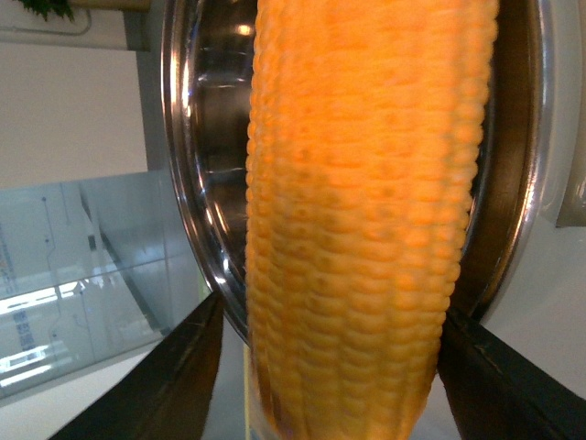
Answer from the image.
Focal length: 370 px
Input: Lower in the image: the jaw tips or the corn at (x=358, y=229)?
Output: The jaw tips
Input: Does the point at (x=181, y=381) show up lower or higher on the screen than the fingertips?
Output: Lower
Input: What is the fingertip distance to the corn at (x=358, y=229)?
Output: Approximately 3.8 cm
